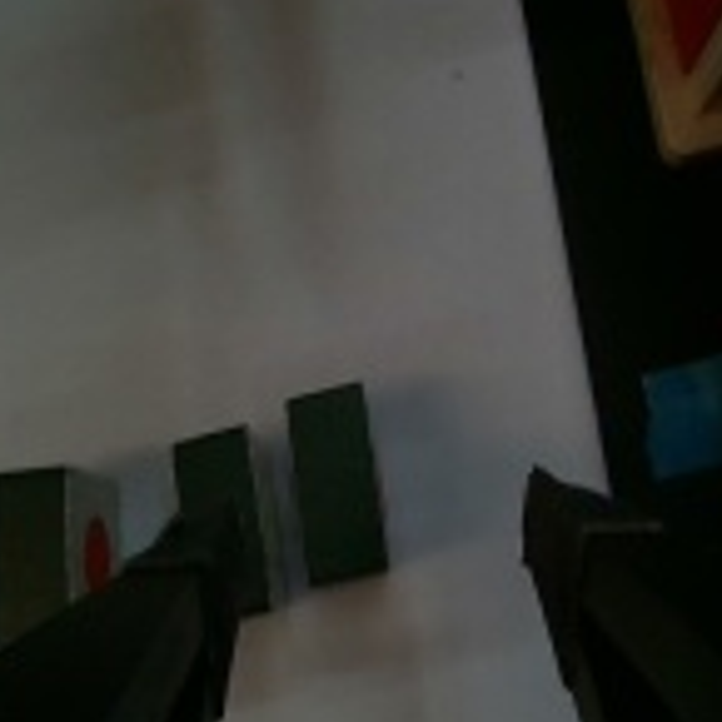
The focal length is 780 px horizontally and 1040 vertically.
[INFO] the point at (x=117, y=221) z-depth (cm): 24.0
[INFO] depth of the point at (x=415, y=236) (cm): 23.5
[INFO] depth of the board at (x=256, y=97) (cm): 24.4
